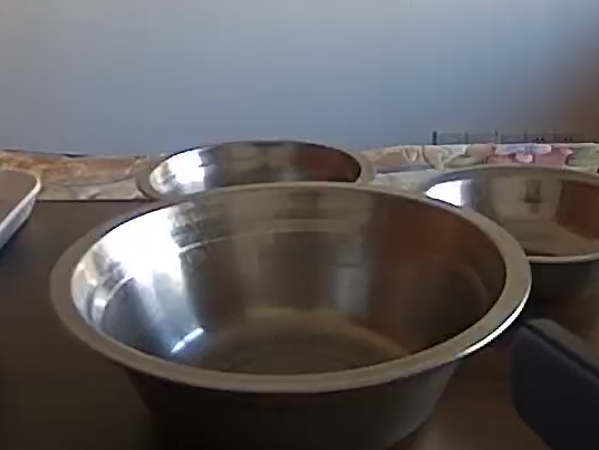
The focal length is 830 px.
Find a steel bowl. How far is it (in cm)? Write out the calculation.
Position in the image: (241, 162)
Opposite edges: (136, 175), (357, 157)
Apparent span = √((357 - 136)² + (175 - 157)²) = 222 px
Real span ≈ 11.9 cm
Depth = focal length · real span / apparent span = 830 · 11.9 / 222 = 44.5 cm
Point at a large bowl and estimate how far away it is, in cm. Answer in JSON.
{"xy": [279, 323], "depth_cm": 33.8}
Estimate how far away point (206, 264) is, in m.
0.336
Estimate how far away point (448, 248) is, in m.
0.303
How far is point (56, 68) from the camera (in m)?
2.164
